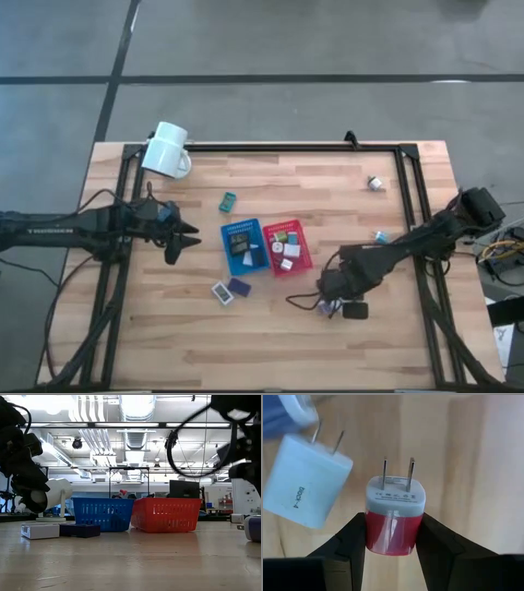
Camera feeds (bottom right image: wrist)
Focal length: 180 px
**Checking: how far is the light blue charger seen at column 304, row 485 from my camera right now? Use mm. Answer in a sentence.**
In this image, the depth of the light blue charger seen at column 304, row 485 is roughly 97 millimeters.

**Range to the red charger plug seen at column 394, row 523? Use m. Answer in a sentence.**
The red charger plug seen at column 394, row 523 lies at roughly 0.083 meters from the camera.

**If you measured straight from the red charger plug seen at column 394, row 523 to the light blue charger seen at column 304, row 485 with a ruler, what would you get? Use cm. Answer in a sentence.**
A straight line from the red charger plug seen at column 394, row 523 to the light blue charger seen at column 304, row 485 would be 5.4 centimeters long.

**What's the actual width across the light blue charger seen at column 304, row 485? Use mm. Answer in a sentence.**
Measured across, the light blue charger seen at column 304, row 485 comes to 37 millimeters.

